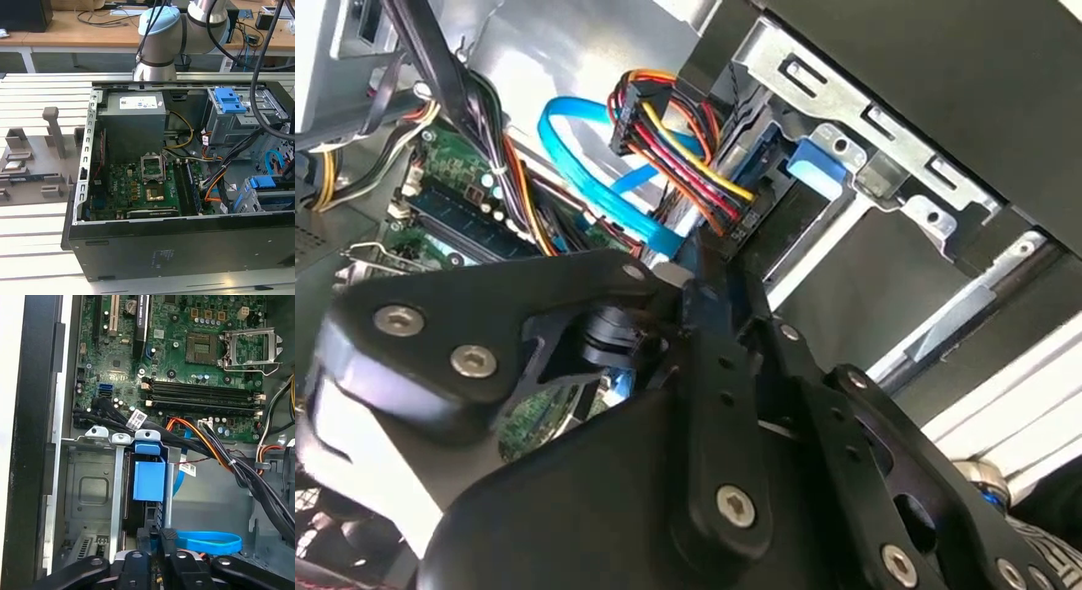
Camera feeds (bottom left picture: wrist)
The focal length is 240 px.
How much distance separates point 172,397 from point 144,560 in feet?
0.75

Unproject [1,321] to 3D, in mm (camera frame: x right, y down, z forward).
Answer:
(-192, -159, 312)

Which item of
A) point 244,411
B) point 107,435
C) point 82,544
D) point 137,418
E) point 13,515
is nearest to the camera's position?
point 13,515

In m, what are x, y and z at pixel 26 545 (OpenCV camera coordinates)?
(-0.070, 0.060, 0.138)

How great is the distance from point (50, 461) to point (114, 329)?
0.21 meters

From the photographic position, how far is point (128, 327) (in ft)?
1.03

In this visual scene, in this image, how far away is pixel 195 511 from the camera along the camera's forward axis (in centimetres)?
33.0

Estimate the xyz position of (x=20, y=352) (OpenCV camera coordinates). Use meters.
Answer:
(-0.076, -0.054, 0.143)

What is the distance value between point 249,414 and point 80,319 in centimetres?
24.7

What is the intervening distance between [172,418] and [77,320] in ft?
0.55

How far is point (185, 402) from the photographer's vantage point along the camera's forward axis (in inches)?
12.12

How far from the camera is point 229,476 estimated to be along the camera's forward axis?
0.34 metres

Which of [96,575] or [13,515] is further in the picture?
[13,515]

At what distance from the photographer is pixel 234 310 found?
1.088ft

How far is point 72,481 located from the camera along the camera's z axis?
30.8cm

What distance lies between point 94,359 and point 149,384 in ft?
0.25

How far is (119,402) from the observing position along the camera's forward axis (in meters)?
0.30

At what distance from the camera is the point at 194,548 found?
0.524 feet

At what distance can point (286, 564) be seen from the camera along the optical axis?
10.56 inches

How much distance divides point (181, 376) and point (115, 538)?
22.6 cm

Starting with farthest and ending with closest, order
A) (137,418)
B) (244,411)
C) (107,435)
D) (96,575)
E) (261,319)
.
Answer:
1. (261,319)
2. (244,411)
3. (137,418)
4. (107,435)
5. (96,575)

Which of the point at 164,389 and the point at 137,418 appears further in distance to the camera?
the point at 164,389
